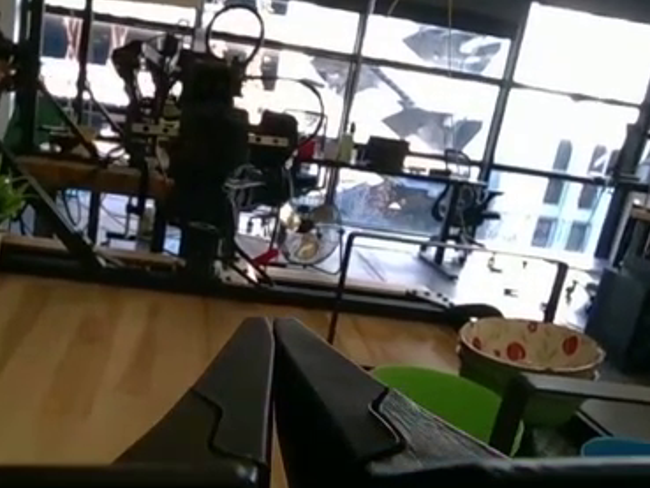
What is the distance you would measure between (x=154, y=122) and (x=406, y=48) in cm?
413.5

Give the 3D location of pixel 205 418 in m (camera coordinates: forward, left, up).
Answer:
(0.066, 0.014, -0.020)

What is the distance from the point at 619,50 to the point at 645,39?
198 mm

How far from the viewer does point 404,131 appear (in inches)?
180.00

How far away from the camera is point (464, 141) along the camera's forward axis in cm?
465.3

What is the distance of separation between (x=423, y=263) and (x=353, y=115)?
48.57 inches

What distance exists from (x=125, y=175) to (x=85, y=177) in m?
0.122

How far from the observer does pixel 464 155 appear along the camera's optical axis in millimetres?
4622

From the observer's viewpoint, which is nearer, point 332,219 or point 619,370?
point 619,370

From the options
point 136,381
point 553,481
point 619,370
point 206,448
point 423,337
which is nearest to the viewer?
point 553,481

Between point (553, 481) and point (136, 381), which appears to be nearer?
point (553, 481)

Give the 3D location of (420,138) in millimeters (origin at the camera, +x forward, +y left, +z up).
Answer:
(4601, -707, 810)

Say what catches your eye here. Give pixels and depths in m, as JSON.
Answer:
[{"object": "green bowl", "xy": [443, 399], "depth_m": 0.499}]

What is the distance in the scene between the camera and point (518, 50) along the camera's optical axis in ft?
14.923

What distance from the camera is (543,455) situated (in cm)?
52.3

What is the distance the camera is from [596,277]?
13.989 feet

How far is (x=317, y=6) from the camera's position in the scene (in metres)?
4.285

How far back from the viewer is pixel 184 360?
0.559 meters
